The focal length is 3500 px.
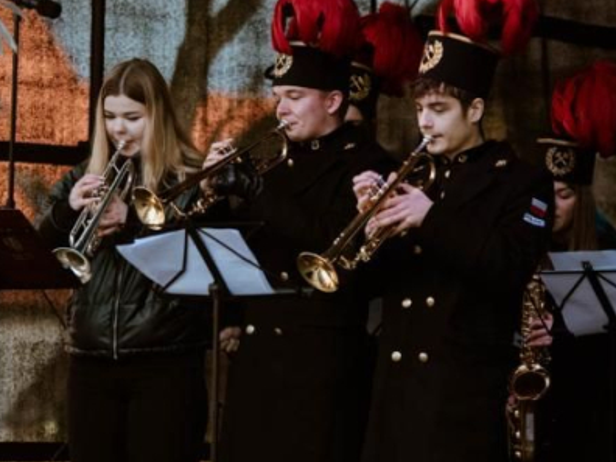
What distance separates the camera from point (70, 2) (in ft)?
45.6

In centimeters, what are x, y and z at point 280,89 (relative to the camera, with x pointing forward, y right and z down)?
(1096, -9, -44)

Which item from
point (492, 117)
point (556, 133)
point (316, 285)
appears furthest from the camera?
point (492, 117)

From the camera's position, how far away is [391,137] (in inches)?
605

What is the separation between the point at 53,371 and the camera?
13722 millimetres

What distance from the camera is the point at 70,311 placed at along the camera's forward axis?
11.4m

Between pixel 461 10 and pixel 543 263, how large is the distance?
5.09 feet

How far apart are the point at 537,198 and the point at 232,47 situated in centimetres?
495

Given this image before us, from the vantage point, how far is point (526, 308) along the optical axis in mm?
11049

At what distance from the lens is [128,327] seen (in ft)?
36.4

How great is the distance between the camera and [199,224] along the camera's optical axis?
9997mm

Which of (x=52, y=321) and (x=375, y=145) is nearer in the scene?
(x=375, y=145)

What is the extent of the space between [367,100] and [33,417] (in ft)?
7.18

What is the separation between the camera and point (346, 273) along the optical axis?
32.9 ft

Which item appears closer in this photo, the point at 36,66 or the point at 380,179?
the point at 380,179

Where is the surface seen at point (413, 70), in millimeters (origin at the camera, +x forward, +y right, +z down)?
(12954, 389, -593)

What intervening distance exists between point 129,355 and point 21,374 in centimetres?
257

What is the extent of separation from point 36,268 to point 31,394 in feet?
11.2

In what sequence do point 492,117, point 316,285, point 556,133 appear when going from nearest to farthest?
1. point 316,285
2. point 556,133
3. point 492,117

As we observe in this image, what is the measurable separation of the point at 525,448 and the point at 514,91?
6495 mm

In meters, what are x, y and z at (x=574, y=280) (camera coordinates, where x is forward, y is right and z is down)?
(11.10, 0.84, 0.16)

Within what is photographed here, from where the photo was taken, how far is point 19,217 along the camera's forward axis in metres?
9.85
